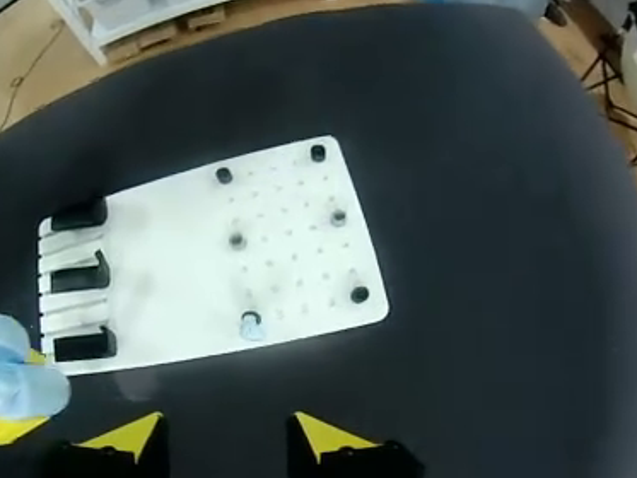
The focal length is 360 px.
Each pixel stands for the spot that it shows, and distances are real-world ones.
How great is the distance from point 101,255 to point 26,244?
14.3 cm

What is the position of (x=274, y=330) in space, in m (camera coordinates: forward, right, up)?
(0.253, -0.031, -0.066)

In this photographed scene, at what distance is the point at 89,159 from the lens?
312mm

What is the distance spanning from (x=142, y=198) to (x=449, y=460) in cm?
33.4

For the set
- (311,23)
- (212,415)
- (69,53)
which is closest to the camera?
(212,415)

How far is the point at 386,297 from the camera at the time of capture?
0.871ft

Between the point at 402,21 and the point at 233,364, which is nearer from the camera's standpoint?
the point at 233,364

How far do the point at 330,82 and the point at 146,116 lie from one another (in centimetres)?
18.8

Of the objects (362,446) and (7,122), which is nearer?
(362,446)

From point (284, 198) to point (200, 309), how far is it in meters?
0.109

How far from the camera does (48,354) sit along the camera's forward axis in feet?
0.793

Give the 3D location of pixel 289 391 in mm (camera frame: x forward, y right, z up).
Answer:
(243, -18, -109)

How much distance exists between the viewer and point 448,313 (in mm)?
262

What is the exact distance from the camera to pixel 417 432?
0.765 feet

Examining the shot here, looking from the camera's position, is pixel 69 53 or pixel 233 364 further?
pixel 69 53

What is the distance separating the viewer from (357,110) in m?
0.322

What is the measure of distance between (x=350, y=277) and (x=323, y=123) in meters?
0.142

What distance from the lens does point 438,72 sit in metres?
0.343

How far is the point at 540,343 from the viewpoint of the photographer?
254mm

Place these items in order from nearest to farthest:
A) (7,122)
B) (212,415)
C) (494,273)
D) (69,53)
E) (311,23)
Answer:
(212,415)
(494,273)
(311,23)
(7,122)
(69,53)

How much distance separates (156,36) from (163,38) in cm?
4.2

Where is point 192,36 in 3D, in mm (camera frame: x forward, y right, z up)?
(1398, -514, 950)

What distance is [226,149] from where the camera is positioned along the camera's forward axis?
30.9 cm
